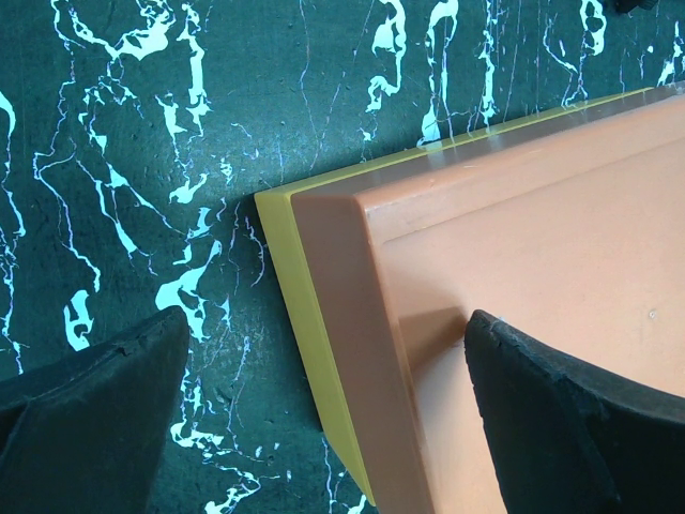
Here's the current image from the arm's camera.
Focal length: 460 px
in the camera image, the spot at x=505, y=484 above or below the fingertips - below
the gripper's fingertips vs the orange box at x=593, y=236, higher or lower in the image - lower
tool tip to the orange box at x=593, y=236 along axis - 0.029 meters
